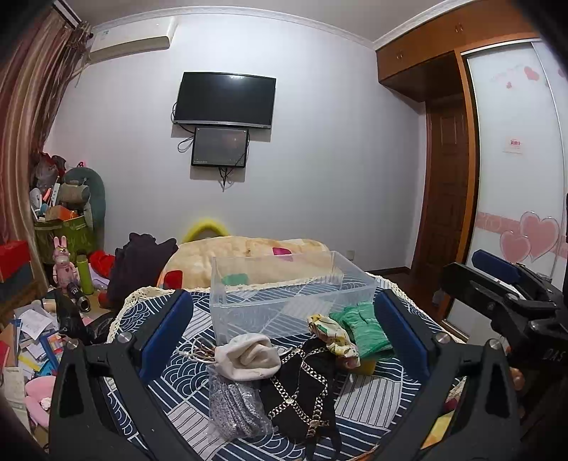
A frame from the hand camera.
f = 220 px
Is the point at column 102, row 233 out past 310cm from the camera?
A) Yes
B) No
B)
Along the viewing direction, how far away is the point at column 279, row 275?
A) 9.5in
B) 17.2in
B)
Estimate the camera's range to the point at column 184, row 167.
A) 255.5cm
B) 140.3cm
B)
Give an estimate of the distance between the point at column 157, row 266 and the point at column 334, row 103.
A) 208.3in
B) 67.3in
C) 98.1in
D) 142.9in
B)
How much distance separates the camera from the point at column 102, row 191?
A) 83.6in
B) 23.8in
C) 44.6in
C)
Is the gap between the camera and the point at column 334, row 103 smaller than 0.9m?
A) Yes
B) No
B)
